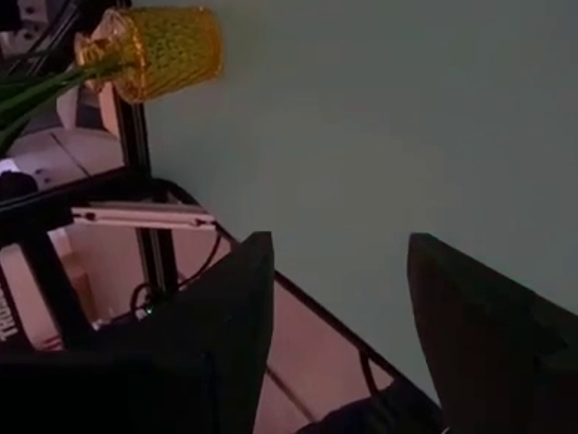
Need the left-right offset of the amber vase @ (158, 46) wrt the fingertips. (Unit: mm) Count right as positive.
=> -113
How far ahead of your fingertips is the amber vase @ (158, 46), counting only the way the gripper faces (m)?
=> 0.261
